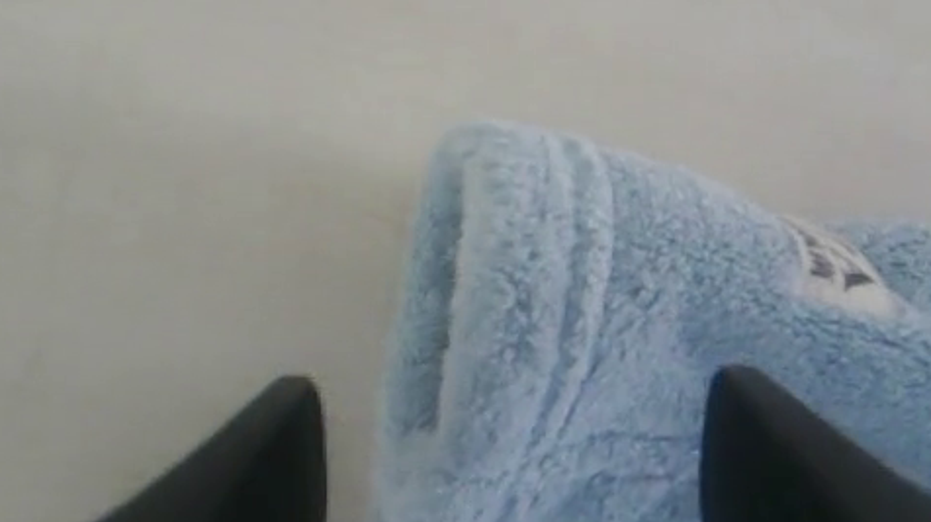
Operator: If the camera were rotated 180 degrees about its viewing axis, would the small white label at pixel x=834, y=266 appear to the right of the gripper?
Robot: no
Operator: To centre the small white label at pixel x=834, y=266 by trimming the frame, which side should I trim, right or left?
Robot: left
